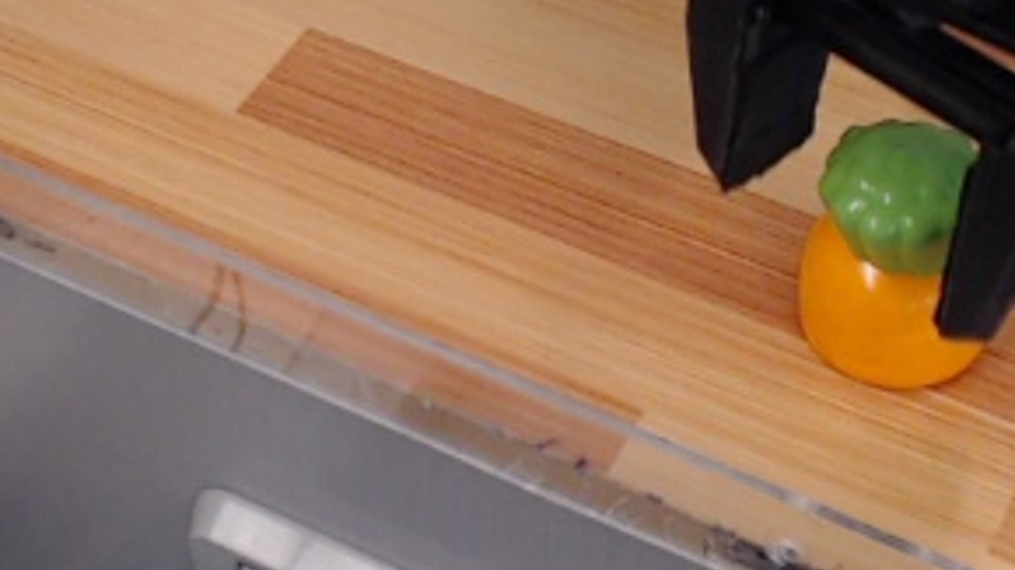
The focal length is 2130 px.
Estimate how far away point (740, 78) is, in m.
0.388
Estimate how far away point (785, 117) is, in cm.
40.8
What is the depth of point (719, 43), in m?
0.386
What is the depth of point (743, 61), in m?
0.385
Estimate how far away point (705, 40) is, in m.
0.389
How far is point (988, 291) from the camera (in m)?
0.362
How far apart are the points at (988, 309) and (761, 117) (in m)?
0.060
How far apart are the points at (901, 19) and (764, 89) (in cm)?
3.5
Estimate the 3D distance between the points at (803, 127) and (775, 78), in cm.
2.2
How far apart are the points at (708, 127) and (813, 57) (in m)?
0.024
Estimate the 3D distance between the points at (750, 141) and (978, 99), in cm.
5.8
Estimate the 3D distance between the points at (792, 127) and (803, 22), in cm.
3.7
